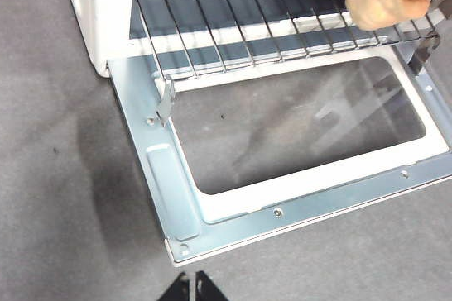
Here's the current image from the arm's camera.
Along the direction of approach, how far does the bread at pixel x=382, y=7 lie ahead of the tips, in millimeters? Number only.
189

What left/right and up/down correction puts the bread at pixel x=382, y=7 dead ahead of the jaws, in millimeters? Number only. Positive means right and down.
(+137, -103)

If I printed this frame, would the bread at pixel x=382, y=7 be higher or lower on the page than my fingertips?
higher

